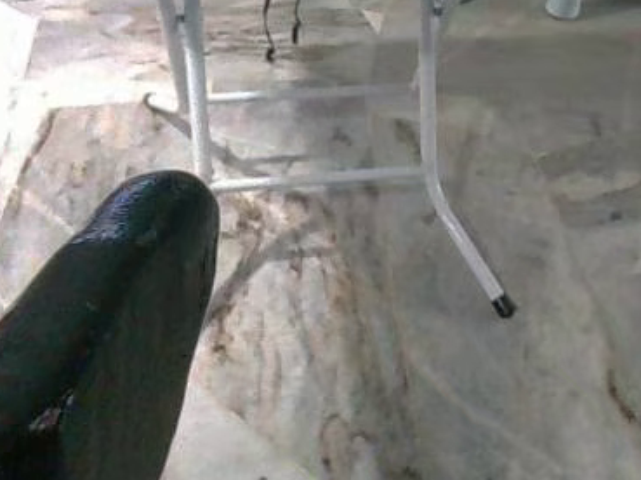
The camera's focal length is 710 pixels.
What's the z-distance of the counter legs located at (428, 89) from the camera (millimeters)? Its depth is about 990 mm.
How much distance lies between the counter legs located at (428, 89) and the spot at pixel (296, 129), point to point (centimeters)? I'd say 36.8 cm.
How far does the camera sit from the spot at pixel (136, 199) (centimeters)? About 9.0 cm from the camera.
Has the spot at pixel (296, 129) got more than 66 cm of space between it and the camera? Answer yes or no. yes
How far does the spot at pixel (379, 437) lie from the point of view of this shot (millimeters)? 905 mm or so.
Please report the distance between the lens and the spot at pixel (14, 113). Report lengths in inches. Somewhere near 51.5 in.
